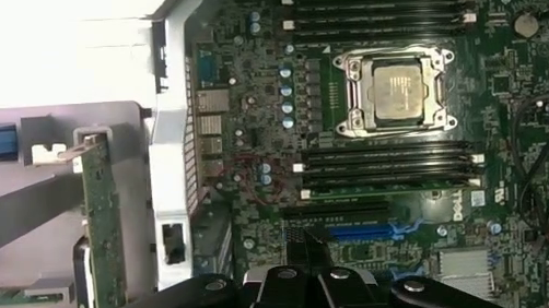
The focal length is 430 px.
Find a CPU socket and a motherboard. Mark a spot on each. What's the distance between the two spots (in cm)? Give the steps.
CPU socket: pixel (394, 82), depth ≈ 35.3 cm
Motherboard: pixel (353, 106), depth ≈ 35.6 cm
Gap in the image plane ≈ 3.8 cm
Depth gap = 35.6 - 35.3 = 0.3 cm
Straight-line distance = √(gap in the image plane² + depth gap²) = √(3.8² + 0.3²) = 3.8 cm
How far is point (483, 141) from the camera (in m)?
0.36
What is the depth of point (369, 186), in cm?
35.5
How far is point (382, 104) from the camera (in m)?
0.35
